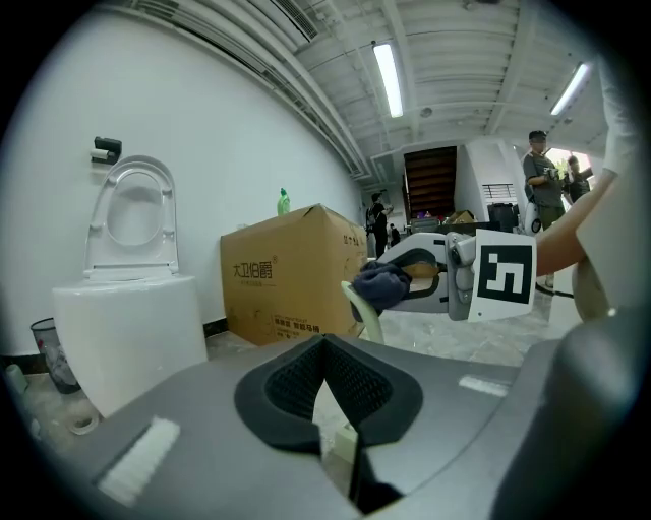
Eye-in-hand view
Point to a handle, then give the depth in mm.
(364, 311), 200 millimetres
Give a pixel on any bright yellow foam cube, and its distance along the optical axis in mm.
Can't see any bright yellow foam cube.
